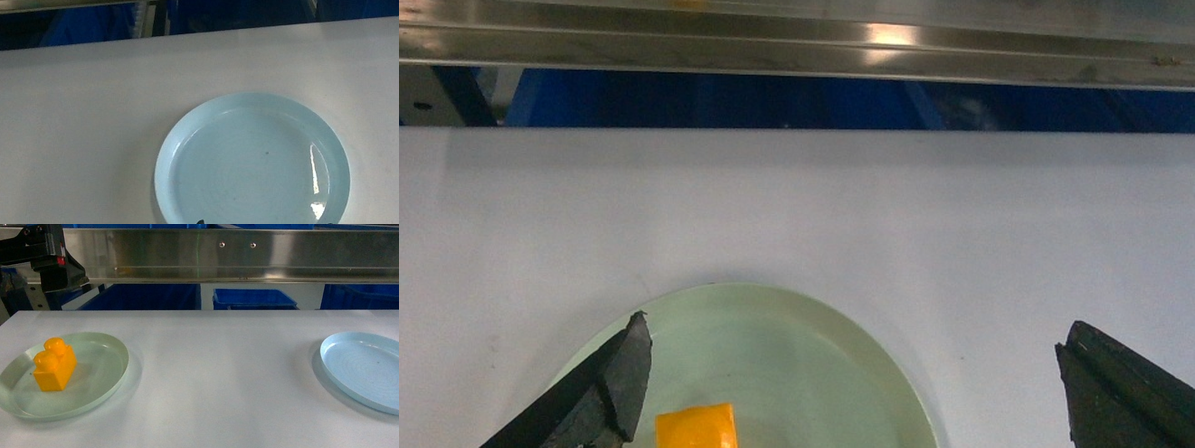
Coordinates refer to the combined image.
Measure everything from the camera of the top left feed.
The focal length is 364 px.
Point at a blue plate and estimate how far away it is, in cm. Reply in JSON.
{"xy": [252, 162], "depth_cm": 36.4}
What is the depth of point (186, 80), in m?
0.424
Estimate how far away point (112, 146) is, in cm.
38.1
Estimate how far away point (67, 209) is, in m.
0.346
